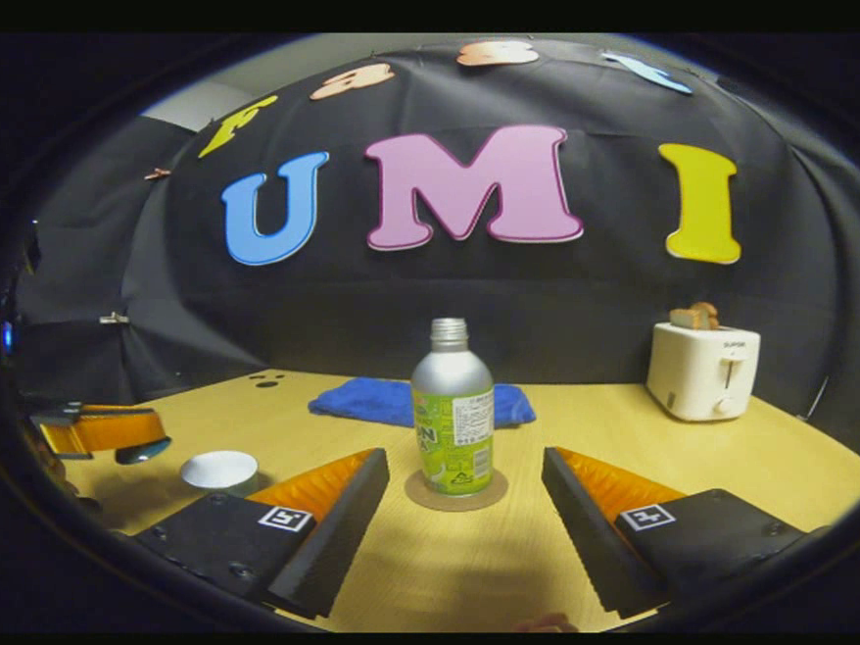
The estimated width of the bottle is 0.06 m.
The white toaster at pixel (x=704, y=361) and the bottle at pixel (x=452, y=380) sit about 0.36 m from each other.
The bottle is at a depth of 0.24 m.
